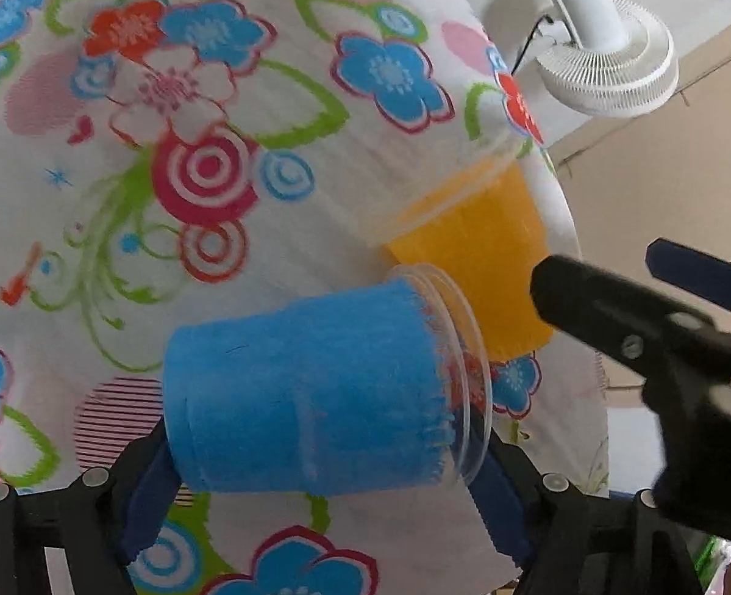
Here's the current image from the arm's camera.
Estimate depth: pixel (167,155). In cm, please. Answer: Approximately 14.5 cm.
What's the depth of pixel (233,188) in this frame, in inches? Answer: Approximately 6.1 in.
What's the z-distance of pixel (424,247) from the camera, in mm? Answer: Maybe 136 mm.
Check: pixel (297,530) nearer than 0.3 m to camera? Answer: yep
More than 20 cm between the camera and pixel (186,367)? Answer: nope
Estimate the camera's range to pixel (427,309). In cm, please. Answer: 10.0 cm from the camera.
